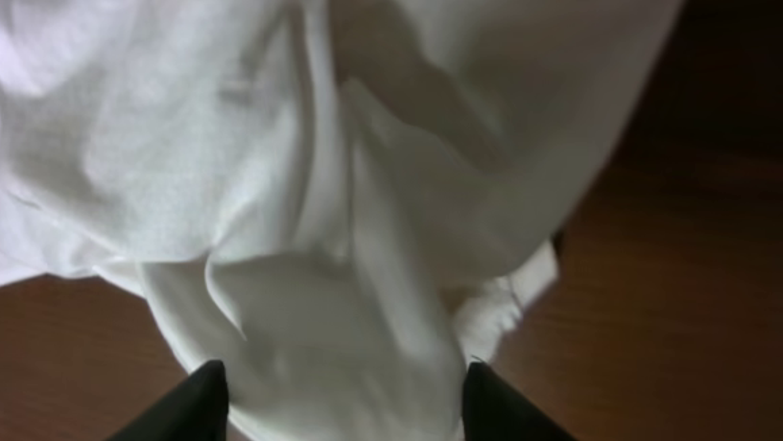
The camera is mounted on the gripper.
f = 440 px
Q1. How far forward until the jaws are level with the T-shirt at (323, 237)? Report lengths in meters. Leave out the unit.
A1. 0.063

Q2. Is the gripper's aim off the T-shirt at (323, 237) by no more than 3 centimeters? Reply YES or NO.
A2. YES

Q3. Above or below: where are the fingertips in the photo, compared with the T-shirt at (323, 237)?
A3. below

